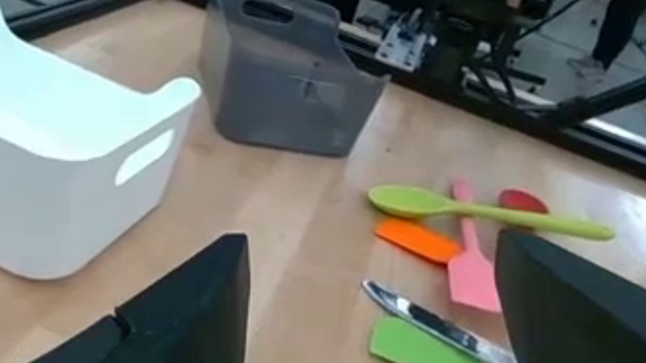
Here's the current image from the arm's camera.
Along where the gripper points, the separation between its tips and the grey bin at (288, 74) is 371 mm.
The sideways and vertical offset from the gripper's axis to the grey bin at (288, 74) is 28 mm to the left and 59 mm down.
